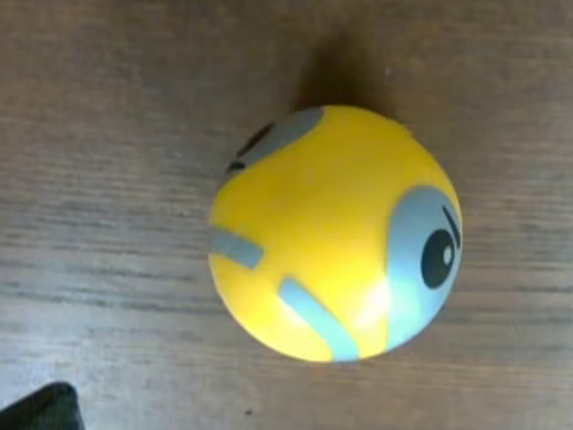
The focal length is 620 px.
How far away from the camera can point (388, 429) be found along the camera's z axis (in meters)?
0.21

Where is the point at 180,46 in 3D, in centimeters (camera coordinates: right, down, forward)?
(-2.7, -4.4, 16.7)

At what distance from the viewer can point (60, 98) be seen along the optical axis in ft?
0.59

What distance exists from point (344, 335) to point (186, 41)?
0.09 metres

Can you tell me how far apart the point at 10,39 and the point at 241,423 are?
13.7cm

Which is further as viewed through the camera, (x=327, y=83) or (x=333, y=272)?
(x=327, y=83)

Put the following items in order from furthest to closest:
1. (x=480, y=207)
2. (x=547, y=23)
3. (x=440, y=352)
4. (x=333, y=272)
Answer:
(x=440, y=352) → (x=480, y=207) → (x=547, y=23) → (x=333, y=272)

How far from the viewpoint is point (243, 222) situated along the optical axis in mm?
127

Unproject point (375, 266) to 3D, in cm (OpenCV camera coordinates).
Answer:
(1.7, 1.0, 11.9)

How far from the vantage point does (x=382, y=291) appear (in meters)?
0.12

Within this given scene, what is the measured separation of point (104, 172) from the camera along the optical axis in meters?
0.19

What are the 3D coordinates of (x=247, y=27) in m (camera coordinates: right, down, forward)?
(-0.010, -0.048, 0.162)

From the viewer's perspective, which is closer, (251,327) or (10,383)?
(251,327)

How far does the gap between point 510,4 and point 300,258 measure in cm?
8.6

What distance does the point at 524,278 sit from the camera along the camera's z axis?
0.18 metres

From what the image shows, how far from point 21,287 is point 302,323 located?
4.61 inches

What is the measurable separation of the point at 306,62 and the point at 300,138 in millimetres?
42

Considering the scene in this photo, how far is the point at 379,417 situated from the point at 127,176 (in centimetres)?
11.2

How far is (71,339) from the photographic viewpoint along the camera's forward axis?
21.3 cm

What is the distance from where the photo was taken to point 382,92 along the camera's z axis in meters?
0.16

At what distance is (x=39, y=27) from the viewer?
17.2cm

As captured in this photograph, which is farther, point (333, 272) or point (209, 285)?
point (209, 285)

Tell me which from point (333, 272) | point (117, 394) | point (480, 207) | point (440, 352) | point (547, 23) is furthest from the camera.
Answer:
point (117, 394)
